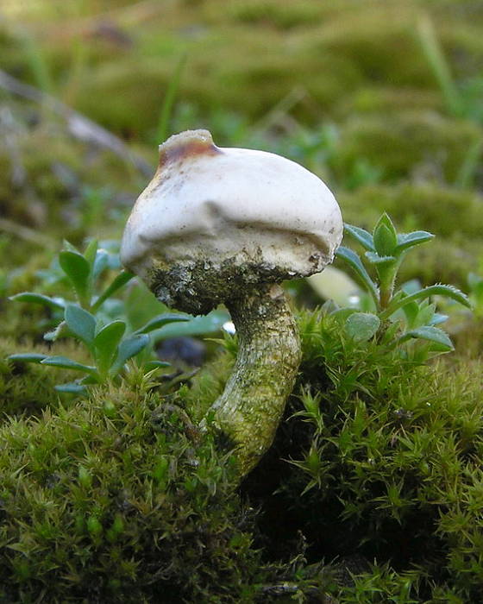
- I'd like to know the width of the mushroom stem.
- 0.4 cm
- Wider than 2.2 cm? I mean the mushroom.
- No
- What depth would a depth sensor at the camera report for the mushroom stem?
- 6.2 cm
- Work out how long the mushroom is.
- 1.9 cm
